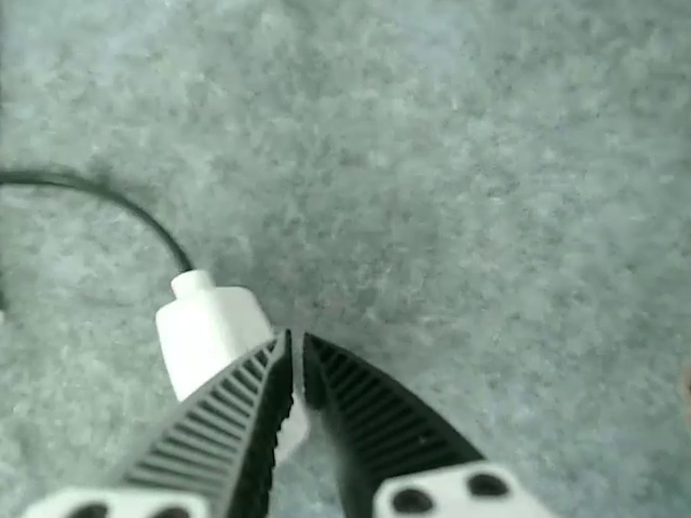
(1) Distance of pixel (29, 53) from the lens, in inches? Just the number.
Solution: 6.0
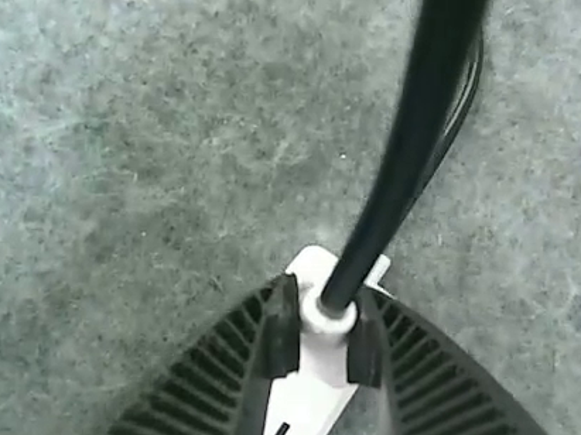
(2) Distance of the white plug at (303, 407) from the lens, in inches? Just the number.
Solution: 6.5
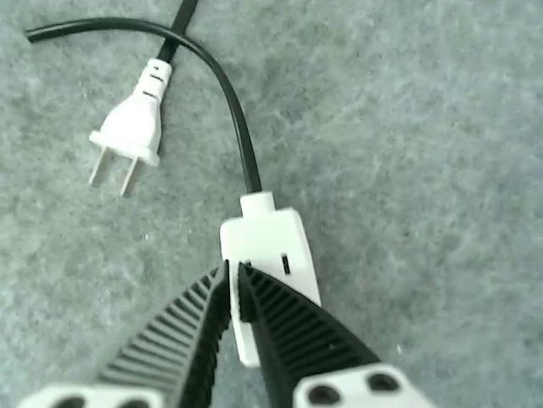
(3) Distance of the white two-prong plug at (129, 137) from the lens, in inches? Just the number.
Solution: 5.2
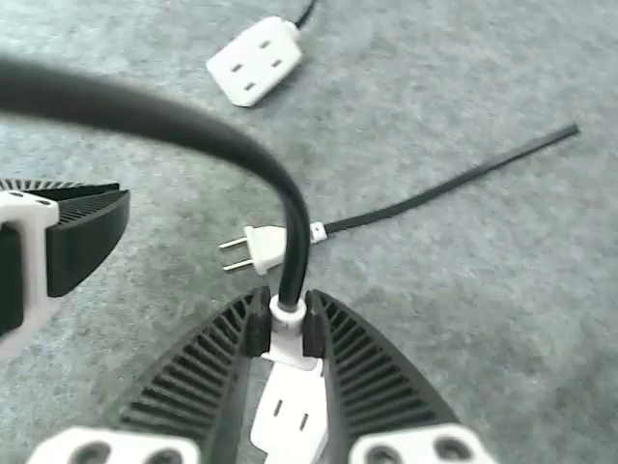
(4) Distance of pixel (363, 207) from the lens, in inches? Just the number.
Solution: 9.8
